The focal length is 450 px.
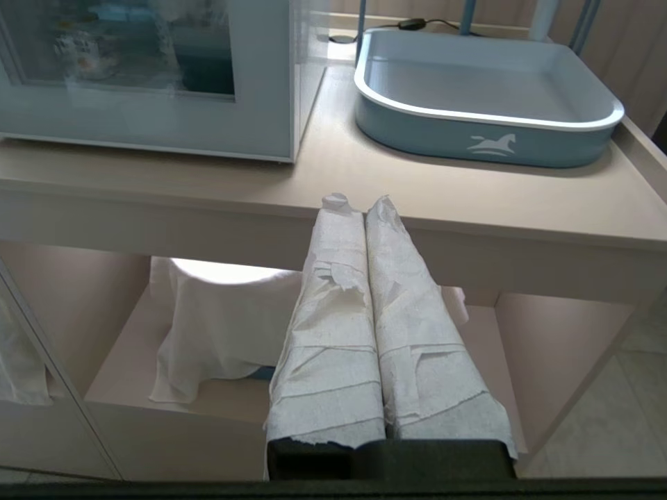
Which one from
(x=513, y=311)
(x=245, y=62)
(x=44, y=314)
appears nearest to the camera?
(x=245, y=62)

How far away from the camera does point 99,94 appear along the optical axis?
1.571ft

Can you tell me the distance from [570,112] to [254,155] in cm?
48.5

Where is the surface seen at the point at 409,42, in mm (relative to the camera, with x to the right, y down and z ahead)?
(134, -368, 797)

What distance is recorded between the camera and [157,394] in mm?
829

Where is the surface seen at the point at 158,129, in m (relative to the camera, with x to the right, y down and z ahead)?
(-0.198, -0.136, 0.500)

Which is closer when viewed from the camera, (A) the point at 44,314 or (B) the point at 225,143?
(B) the point at 225,143

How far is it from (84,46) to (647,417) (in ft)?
5.328

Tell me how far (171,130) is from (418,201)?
0.286 m

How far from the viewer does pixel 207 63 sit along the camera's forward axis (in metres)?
0.450

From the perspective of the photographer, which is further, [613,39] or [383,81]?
[613,39]

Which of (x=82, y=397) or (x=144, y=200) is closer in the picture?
(x=144, y=200)

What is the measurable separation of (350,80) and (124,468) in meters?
0.960

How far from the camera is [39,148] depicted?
20.66 inches

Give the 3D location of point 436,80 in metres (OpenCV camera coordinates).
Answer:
(0.171, -0.283, 0.754)

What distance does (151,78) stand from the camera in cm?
46.5

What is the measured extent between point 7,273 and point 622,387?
1606mm

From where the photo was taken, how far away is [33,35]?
44.7 cm

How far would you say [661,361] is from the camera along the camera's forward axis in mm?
1472

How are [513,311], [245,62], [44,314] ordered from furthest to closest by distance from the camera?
[513,311]
[44,314]
[245,62]

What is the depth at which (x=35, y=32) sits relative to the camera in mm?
445

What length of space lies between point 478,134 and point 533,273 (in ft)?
0.577

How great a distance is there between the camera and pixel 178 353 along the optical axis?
0.806 meters
